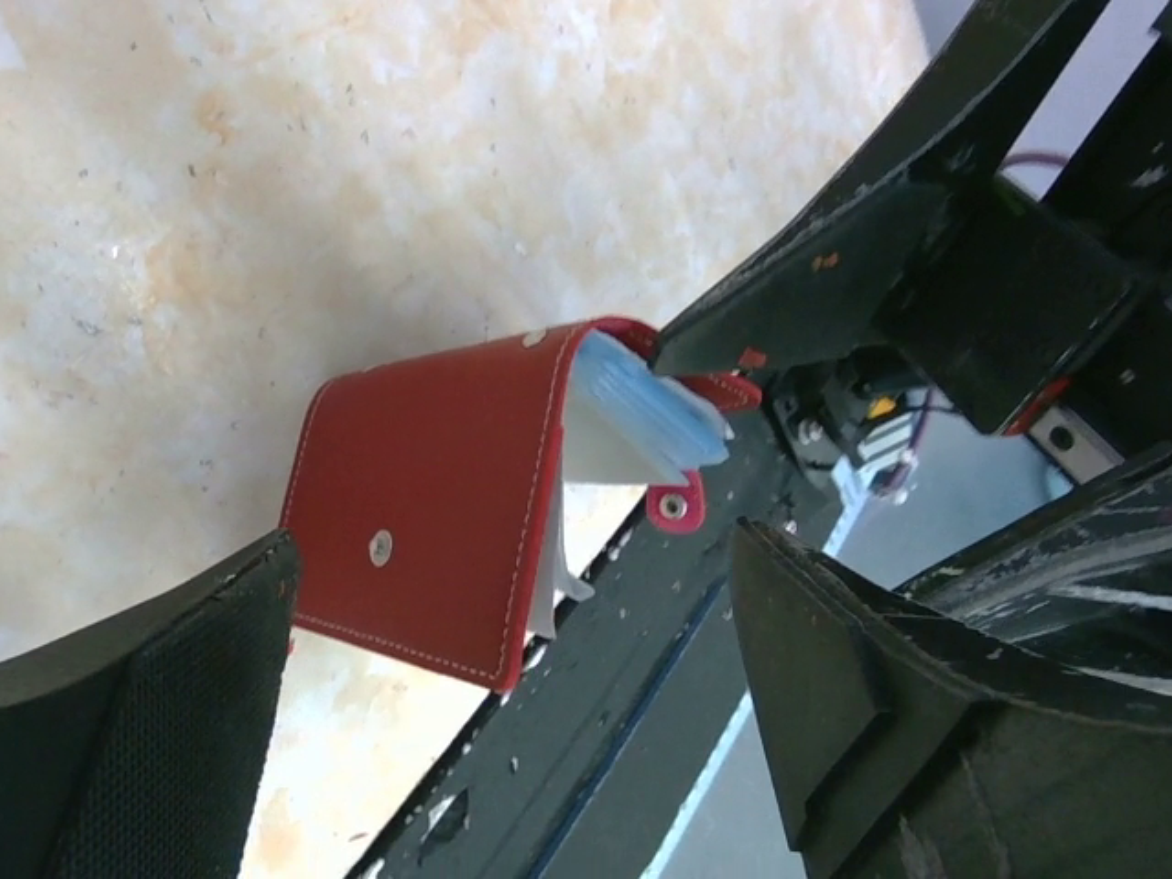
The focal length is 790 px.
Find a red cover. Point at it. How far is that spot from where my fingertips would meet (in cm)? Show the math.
Where the fingertips would meet: pixel (525, 542), depth ≈ 14.9 cm
Red cover: pixel (429, 447), depth ≈ 19.7 cm
Forward = object depth - fingertip depth = 19.7 - 14.9 = 4.8 cm
Right of the fingertips ≈ -2.4 cm
Down from the fingertips ≈ -1.7 cm
Total distance = √(forward² + right² + down²) = √(4.8² + (-2.4)² + (-1.7)²) = 5.6 cm
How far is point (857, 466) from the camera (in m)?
0.444
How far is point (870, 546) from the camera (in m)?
0.486
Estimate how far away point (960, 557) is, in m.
0.133
